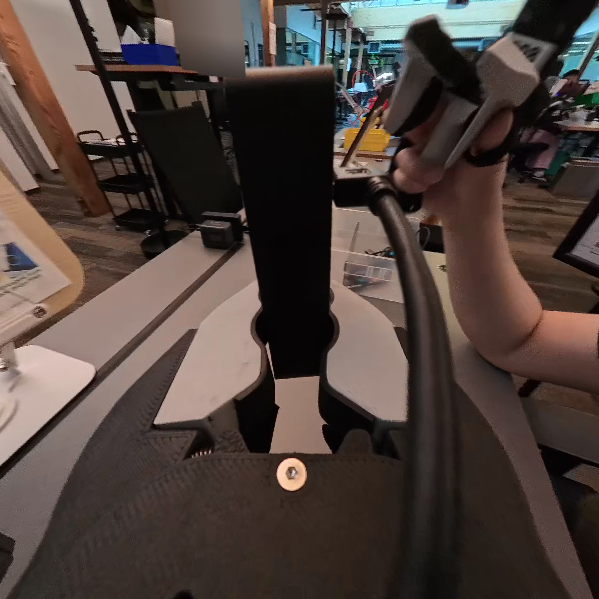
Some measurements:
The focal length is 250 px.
Would the spot at (301, 224) be more than 9.2 cm from the camera in this shot? Reply YES or NO.
NO.
Would the spot at (373, 400) be more than 4 cm from the camera in this shot? Reply YES or NO.
YES.
Would the spot at (115, 280) be more than 70 cm from the camera in this shot? Reply YES or NO.
YES.
Would the spot at (243, 387) be more than 2.9 cm from the camera in this shot? Reply YES or NO.
YES.
Would the spot at (18, 399) be more than 67 cm from the camera in this shot? Reply YES or NO.
NO.
Would the spot at (595, 135) be more than 700 cm from the camera in this shot? Reply YES or NO.
NO.
Does the spot at (568, 61) lie beyond 700 cm of the camera? Reply YES or NO.
NO.
